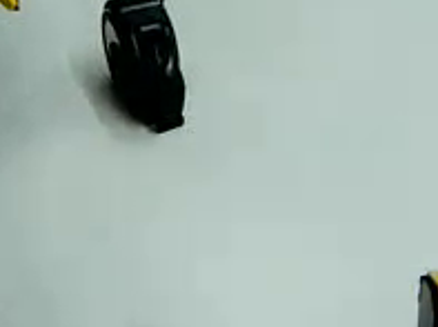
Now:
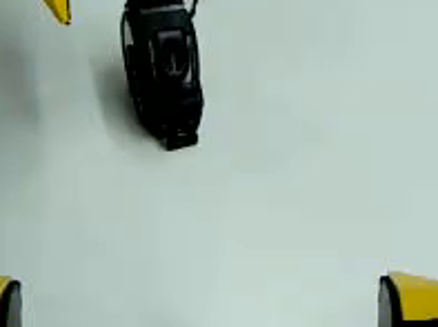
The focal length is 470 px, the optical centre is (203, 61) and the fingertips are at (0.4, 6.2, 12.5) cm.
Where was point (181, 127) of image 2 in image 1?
[167, 111]
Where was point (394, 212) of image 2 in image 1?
[372, 178]
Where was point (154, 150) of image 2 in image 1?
[143, 134]
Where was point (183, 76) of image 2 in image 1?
[165, 65]
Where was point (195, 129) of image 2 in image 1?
[181, 112]
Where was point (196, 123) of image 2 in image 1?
[181, 106]
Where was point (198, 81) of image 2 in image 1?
[178, 68]
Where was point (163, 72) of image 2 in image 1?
[147, 63]
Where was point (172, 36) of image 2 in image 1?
[153, 29]
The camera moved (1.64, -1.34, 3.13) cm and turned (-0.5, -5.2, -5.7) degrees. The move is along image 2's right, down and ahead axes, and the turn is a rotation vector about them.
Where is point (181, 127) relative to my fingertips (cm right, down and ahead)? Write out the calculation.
In image 1: (167, 111)
Lens distortion: small
Corrected for the turn = (167, 111) rotated by (0.5, 5.2, 5.7) degrees = (205, 105)
Disparity in x = 205 - 181 = 24 px
Pixels from centre = 205 - 203 = 2 px
Depth = (focal length * move right - pixels from centre * move ahead) / disparity = (470 * 1.64 - 2 * 3.13) / 24 = (770.8 - 6.26) / 24 = 764.54 / 24 = 31.9 cm
Right of the camera = (x - centre x) * depth / focal length = (181 - 203) * 31.9 / 470 = -1.5 cm
Down from the camera = (y - centre y) * depth / focal length = (127 - 61) * 31.9 / 470 = 4.5 cm
From the fingertips = (right, down, depth) - fingertips = (-1.5, 4.5, 31.9) - (0.4, 6.2, 12.5) = (-1.9, -1.7, 19.4) cm
Between the fingers? no
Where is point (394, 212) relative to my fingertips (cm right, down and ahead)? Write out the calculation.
In image 1: (372, 178)
Lens distortion: too large to triangulate
Estimated depth: about 27.9 cm
Right of the camera: about 12.5 cm
Down from the camera: about 9.9 cm
From the fingertips = (right, down, depth) - fingertips = (12.5, 9.9, 27.9) - (0.4, 6.2, 12.5) = (12.1, 3.7, 15.4) cm
Between the fingers? no
